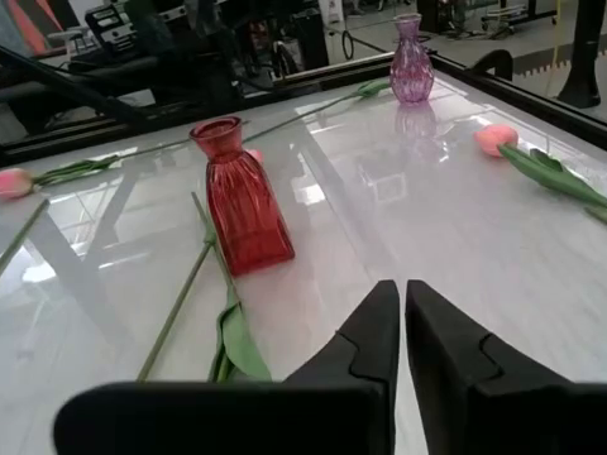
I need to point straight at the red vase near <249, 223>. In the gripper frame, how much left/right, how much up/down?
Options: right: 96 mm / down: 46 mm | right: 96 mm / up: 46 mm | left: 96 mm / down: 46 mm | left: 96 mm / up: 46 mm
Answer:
left: 96 mm / down: 46 mm
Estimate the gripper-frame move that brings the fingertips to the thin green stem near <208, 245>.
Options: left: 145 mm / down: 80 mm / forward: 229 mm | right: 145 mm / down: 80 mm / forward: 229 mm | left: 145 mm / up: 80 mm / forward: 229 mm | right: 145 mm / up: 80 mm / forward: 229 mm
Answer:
left: 145 mm / down: 80 mm / forward: 229 mm
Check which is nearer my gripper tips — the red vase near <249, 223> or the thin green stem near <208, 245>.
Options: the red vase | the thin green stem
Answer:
the red vase
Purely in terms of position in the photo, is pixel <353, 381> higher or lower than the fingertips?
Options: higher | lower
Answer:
lower
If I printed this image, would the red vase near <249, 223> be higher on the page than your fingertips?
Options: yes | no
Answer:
yes
